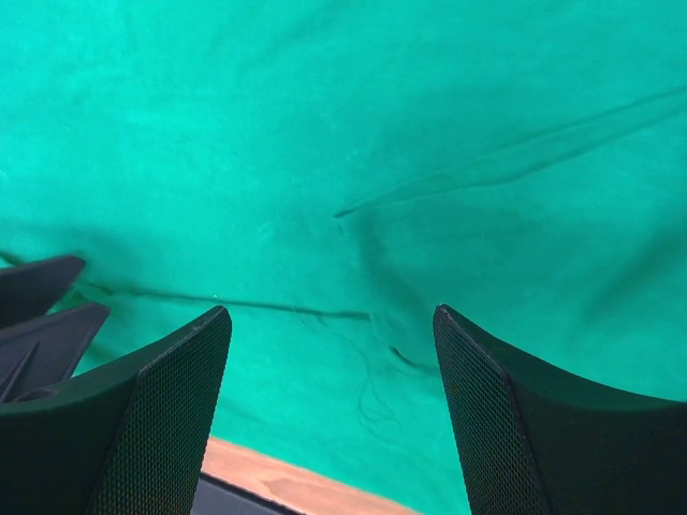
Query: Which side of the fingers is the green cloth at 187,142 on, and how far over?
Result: Left 7.9 centimetres.
